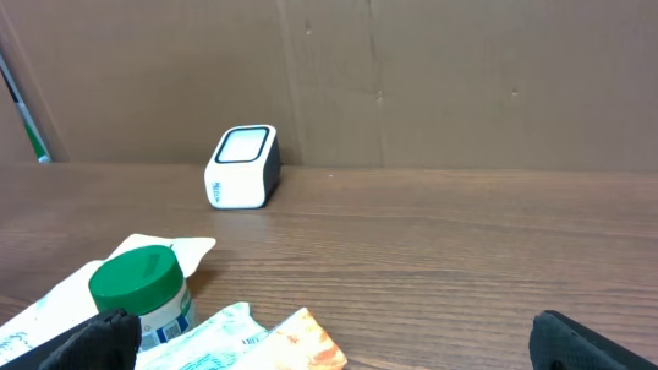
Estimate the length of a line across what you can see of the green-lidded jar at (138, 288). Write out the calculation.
Real size ≈ 8.0 cm
Endpoints: (124, 254), (161, 342)
Apparent size = √((161 − 124)² + (342 − 254)²) = 95 px
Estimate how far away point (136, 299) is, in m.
0.293
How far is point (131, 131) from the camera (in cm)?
82.7
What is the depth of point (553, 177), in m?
0.552
